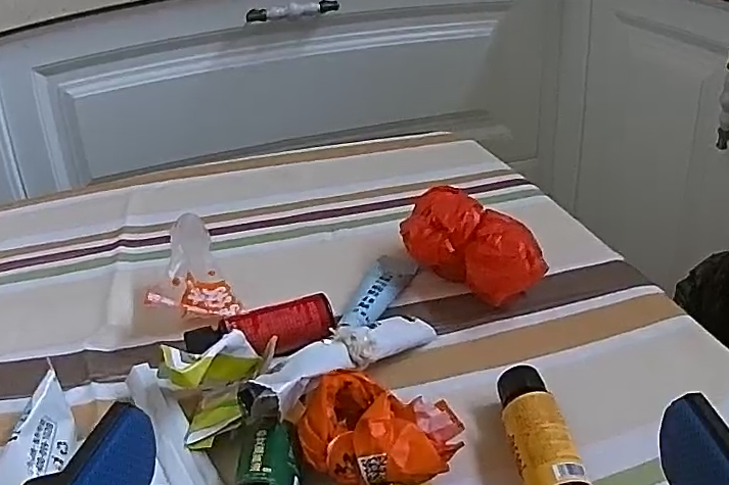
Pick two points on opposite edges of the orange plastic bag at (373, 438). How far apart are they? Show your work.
Physical span ≈ 5.5 cm
Edges: (301, 414), (447, 464)
Span in the image = sqrt((447 - 301)^2 + (464 - 414)^2) = 154 px
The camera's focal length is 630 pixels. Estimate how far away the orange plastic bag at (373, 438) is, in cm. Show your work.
Depth = focal length * physical span / span in the image = 630 * 5.5 / 154 = 22.5 cm
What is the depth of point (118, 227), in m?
0.420
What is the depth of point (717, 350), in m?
0.280
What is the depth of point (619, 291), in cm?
32.9
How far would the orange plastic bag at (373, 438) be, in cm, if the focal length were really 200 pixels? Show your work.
Depth = focal length * physical span / span in the image = 200 * 5.5 / 154 = 7.1 cm
